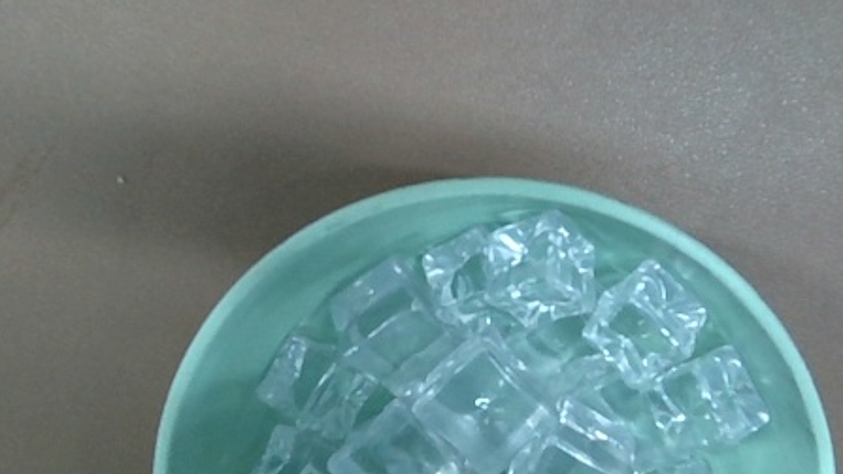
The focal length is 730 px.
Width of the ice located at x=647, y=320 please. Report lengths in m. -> About 0.022 metres, judging by the image.
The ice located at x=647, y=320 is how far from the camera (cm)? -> It's roughly 15.2 centimetres from the lens.
